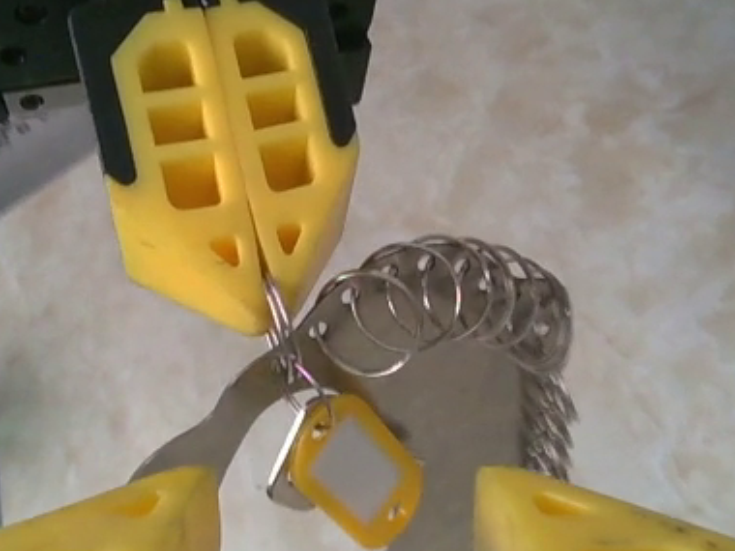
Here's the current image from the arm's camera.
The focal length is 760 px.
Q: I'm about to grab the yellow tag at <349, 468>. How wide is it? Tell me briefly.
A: Something like 2.1 cm.
